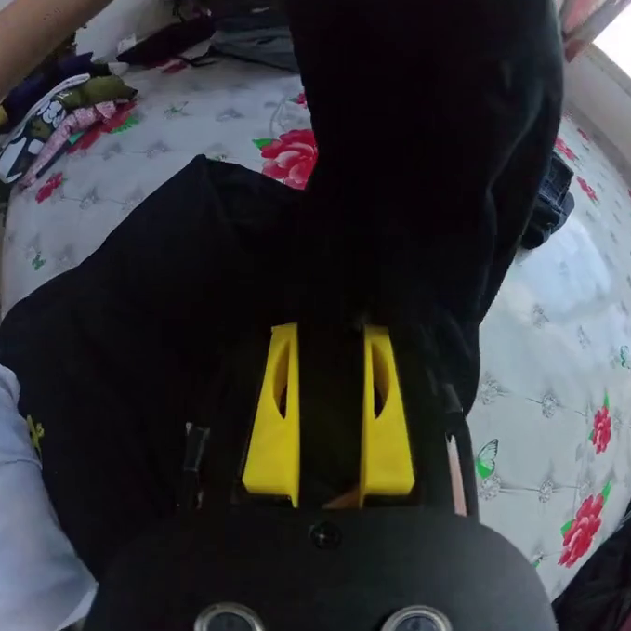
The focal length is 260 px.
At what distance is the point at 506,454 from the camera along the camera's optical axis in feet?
0.705

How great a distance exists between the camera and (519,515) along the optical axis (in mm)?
191

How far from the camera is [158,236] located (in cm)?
24.1

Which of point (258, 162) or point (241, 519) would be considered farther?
point (258, 162)

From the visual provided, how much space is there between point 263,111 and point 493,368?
50.1cm

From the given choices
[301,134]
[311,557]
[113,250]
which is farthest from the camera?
[301,134]

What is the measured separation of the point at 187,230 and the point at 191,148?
0.194 m

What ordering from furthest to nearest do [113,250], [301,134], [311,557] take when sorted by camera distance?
[301,134] > [113,250] > [311,557]

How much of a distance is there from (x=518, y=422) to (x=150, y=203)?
49.4cm

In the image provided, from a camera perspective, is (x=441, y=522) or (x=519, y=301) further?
(x=519, y=301)

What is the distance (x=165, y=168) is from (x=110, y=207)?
0.327 ft

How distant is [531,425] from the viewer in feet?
0.739

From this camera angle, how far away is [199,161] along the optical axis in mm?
273

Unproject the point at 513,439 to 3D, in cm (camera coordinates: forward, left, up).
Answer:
(22.0, -22.3, -13.4)

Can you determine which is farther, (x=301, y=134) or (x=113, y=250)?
(x=301, y=134)

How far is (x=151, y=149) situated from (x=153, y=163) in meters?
0.046

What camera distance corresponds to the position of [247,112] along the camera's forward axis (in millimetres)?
357

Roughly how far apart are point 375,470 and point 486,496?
10.54 inches

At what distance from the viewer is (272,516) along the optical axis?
0.044 m

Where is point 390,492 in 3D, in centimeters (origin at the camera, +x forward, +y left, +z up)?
(5.5, -1.9, -4.5)

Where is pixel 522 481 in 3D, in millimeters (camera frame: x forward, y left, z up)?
(205, -243, -188)

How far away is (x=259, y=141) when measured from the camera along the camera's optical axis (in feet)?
1.088

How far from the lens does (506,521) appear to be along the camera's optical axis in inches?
7.47
